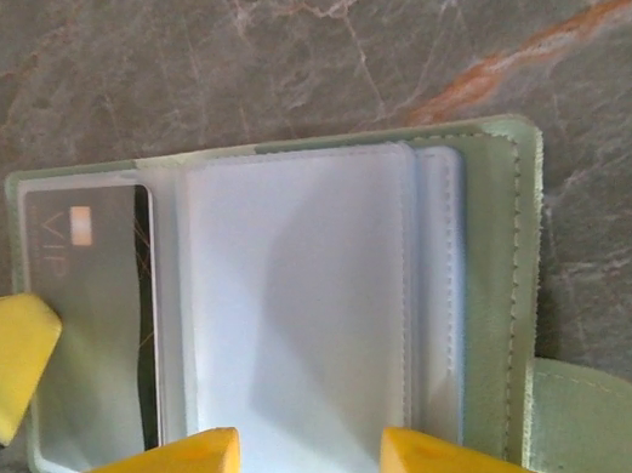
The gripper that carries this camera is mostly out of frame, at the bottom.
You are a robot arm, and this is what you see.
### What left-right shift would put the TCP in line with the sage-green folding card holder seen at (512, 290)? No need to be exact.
That's 4 centimetres right.

